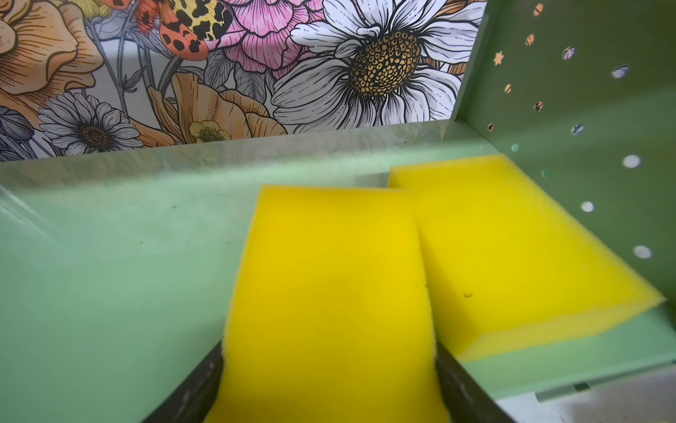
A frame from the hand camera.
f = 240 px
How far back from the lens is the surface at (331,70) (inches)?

13.5 inches.

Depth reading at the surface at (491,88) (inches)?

7.8 inches.

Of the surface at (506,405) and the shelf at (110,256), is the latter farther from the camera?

No.

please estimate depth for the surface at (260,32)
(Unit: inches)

11.9 inches.

